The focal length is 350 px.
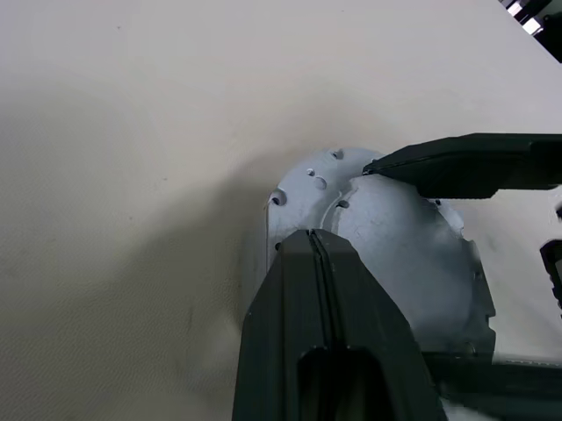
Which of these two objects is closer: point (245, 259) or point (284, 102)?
point (245, 259)

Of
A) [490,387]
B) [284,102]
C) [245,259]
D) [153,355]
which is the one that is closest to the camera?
[490,387]

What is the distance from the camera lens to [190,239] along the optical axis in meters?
0.125

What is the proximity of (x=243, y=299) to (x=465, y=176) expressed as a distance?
0.299 ft

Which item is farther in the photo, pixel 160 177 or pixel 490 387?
pixel 160 177

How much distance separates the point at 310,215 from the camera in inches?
4.50

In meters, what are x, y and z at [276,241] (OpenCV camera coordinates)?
(-0.001, 0.009, 0.108)

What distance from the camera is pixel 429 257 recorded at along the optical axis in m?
0.117

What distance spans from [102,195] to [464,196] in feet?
0.437

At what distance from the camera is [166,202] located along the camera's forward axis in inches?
4.98

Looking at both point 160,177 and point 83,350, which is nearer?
point 83,350

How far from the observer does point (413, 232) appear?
0.120 meters

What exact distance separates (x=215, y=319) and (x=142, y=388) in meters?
0.029

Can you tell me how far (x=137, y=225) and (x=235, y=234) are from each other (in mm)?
35

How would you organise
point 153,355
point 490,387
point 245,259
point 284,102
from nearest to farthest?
1. point 490,387
2. point 153,355
3. point 245,259
4. point 284,102

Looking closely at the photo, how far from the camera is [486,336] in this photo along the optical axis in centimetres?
11.6

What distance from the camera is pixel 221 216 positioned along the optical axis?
0.133 metres

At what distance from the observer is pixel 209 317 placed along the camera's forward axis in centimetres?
11.5

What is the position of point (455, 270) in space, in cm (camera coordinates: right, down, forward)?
(6.1, 2.1, 11.9)

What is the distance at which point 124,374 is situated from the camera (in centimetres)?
9.9

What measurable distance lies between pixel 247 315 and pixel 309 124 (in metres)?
0.125

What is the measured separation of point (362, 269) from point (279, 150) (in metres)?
0.095

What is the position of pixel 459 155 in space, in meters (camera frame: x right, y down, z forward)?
(0.061, -0.019, 0.118)
